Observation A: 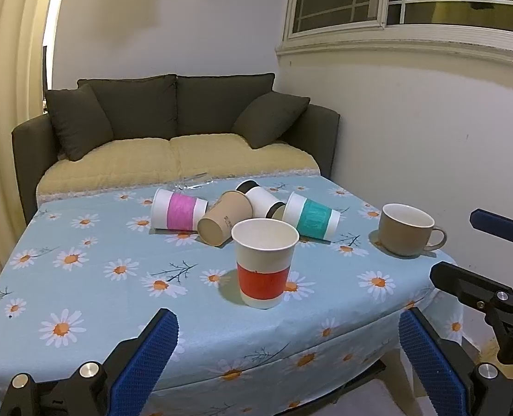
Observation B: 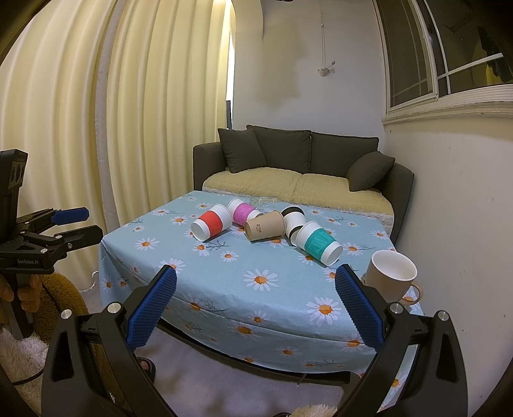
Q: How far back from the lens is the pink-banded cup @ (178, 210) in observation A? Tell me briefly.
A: It's roughly 46.1 centimetres from the lens.
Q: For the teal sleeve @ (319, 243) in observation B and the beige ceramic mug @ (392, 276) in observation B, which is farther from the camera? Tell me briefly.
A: The teal sleeve, by depth.
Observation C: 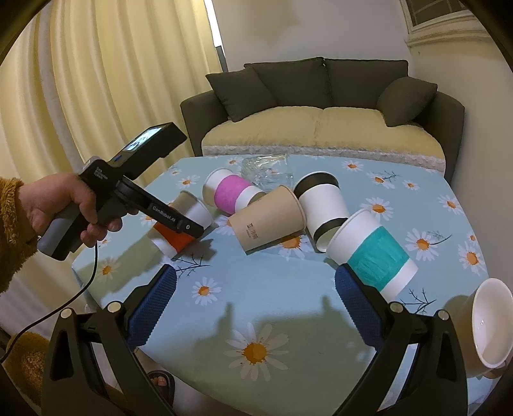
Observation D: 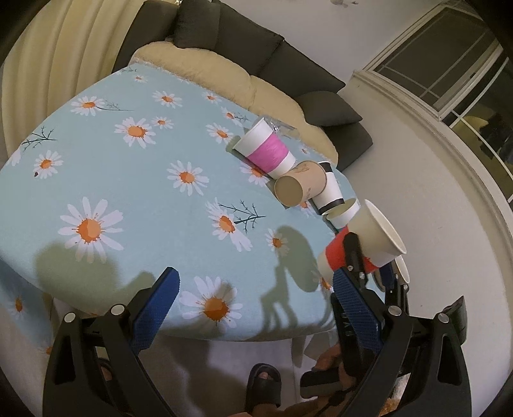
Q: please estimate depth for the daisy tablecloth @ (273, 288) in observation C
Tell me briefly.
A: Approximately 21.7 centimetres.
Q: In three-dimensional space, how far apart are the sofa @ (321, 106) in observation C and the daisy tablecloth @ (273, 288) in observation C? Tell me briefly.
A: ~118.3 centimetres
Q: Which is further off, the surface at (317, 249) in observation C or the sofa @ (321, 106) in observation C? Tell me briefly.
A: The sofa @ (321, 106) in observation C sits farther back.
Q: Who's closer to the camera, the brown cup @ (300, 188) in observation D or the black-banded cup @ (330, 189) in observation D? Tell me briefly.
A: Looks like the brown cup.
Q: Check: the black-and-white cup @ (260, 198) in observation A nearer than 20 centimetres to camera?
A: No.
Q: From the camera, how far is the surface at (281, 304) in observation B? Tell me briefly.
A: The camera is 30.0 centimetres from the surface at (281, 304) in observation B.
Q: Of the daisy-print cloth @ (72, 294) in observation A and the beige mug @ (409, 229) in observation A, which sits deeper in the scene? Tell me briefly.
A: The beige mug, by depth.
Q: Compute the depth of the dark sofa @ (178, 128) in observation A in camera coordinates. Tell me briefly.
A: Estimated at 144.6 centimetres.
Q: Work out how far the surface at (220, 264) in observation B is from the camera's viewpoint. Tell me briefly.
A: Somewhere near 39.7 centimetres.
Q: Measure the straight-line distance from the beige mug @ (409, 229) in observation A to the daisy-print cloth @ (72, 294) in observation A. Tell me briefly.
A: They're about 51.8 centimetres apart.
